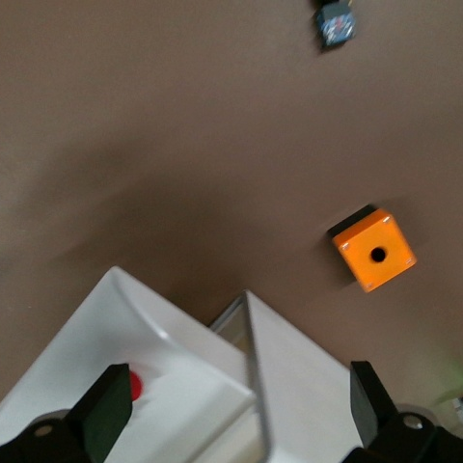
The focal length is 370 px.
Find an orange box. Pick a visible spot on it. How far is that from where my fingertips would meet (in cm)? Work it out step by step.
Where the fingertips would meet: pixel (241, 368), depth ~ 16.4 cm
Orange box: pixel (369, 240), depth ~ 45.8 cm
Ahead = object depth - fingertip depth = 45.8 - 16.4 = 29.4 cm
Right of the fingertips ~ 13.9 cm
Down from the fingertips ~ -5.0 cm
Straight-line distance = sqrt(ahead**2 + right**2 + down**2) = sqrt(29.4**2 + 13.9**2 + (-5.0)**2) = 32.9 cm
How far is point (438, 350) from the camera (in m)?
0.595
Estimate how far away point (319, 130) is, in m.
0.473
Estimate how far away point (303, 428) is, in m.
0.314
